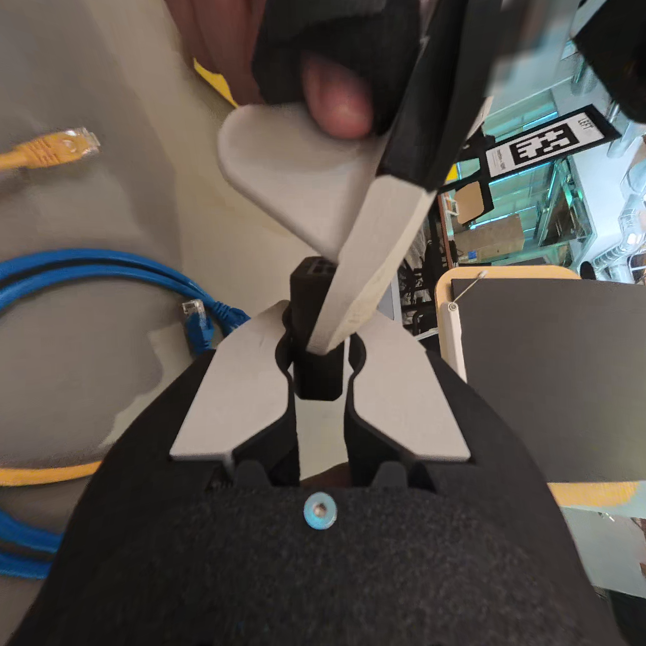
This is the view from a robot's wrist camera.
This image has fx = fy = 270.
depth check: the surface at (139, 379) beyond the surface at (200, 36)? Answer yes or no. Yes.
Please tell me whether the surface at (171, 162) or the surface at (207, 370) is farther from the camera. The surface at (171, 162).
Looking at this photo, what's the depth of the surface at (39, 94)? 5.4in.
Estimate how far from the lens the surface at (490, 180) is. 33.9in.
